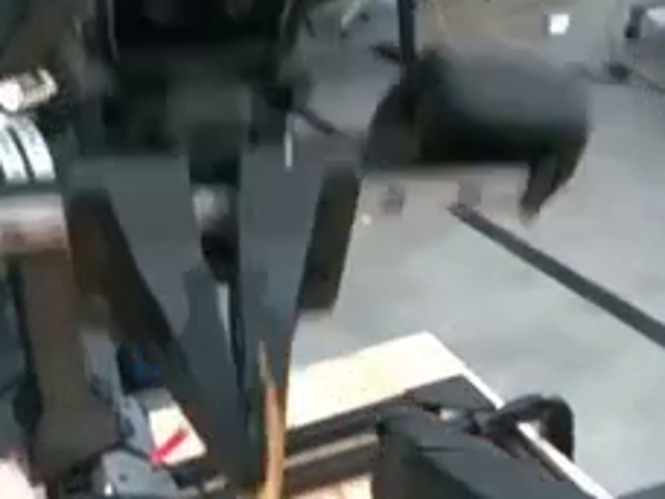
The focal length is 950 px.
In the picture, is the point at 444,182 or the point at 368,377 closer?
the point at 444,182

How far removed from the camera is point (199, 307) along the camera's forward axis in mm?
211

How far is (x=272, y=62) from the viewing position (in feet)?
0.807

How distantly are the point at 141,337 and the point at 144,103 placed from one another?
0.059 metres

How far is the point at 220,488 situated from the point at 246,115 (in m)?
0.628

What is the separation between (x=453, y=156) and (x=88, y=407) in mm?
518

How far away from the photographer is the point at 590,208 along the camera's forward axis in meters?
3.302

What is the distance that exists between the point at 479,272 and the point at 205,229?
278.3cm

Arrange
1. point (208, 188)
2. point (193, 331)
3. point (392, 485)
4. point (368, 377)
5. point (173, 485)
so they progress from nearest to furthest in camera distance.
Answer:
point (392, 485) < point (193, 331) < point (208, 188) < point (173, 485) < point (368, 377)

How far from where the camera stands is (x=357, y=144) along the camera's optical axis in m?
0.235

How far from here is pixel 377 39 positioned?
17.297ft

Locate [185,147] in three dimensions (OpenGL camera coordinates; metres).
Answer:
(-0.037, 0.026, -0.236)

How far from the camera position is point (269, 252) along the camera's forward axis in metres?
0.220

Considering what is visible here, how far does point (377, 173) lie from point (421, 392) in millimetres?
695

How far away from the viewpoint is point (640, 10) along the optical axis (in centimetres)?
483.8

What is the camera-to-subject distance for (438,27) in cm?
514.1

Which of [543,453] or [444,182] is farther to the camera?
[543,453]

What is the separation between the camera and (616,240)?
10.115ft

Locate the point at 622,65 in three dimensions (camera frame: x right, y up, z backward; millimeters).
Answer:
(1188, 773, -4441)

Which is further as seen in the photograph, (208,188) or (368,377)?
(368,377)

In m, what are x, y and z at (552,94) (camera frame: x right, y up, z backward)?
(0.052, 0.038, -0.252)

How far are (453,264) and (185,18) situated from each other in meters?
2.861

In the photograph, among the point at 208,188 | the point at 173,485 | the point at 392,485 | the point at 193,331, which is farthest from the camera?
the point at 173,485
